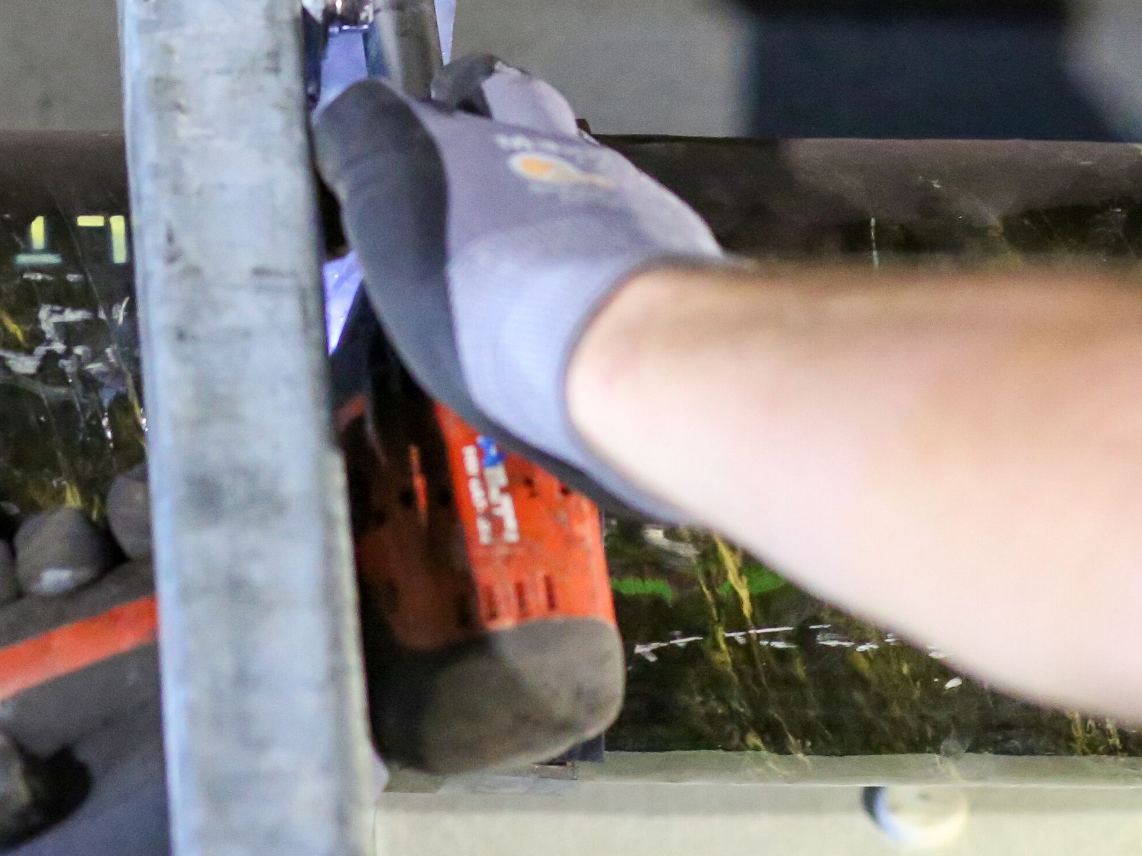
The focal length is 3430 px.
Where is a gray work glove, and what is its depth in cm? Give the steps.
Pixel: (499, 245)
Opposite edges: (392, 85), (645, 515)
Size in the image = √((645 - 392)² + (515 - 85)²) = 499 px
Real size ≈ 9.5 cm
Depth = focal length · real size / size in the image = 3430 · 9.5 / 499 = 65.3 cm
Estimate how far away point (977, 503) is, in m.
0.545
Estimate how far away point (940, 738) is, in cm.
87.5
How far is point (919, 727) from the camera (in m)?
0.872
